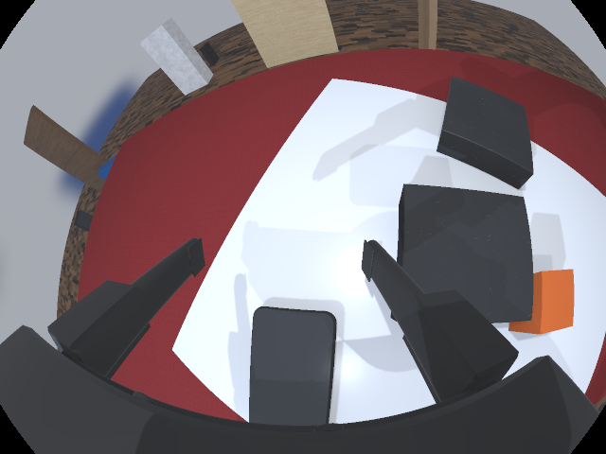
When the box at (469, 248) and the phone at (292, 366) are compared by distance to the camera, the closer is the box.
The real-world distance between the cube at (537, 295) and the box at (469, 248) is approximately 7.2 cm.
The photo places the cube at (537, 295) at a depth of 8.4 cm.
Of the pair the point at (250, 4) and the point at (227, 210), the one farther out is the point at (250, 4).
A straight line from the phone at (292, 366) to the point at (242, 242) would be 12.5 cm long.
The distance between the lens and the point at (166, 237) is 25.2 cm.
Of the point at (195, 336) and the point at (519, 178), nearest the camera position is the point at (519, 178).
